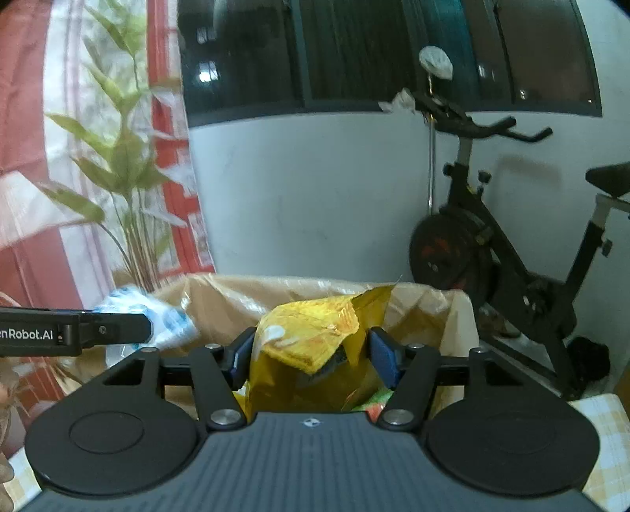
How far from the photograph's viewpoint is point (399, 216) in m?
1.374

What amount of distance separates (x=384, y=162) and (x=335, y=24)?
2.601ft

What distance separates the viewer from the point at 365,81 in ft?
4.142

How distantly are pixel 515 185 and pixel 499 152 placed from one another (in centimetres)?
16.4

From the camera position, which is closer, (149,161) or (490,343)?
(149,161)

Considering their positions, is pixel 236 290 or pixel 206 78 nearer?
pixel 236 290

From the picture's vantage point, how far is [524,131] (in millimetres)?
875

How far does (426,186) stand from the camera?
1.406 m

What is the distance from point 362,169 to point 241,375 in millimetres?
1243

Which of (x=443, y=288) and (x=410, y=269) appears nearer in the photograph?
(x=443, y=288)

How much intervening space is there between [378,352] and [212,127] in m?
1.025

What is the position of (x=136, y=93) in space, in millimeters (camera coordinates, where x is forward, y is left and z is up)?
(495, 396, 377)

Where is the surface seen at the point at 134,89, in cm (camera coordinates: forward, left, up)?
(48.7, 39.9, 38.4)

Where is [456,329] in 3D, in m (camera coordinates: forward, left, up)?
(0.173, -0.095, -0.045)

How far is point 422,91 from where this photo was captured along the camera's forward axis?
1.339 meters

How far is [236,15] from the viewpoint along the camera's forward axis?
94.5 cm

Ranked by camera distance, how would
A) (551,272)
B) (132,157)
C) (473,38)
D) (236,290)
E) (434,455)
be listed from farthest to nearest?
1. (473,38)
2. (551,272)
3. (132,157)
4. (236,290)
5. (434,455)

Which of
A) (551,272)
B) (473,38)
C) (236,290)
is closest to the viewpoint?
(236,290)

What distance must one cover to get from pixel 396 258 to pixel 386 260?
0.070 m

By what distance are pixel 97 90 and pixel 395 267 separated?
4.569 feet

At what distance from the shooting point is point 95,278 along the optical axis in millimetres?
473

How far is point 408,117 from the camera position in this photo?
4.172 feet

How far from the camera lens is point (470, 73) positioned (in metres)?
1.137
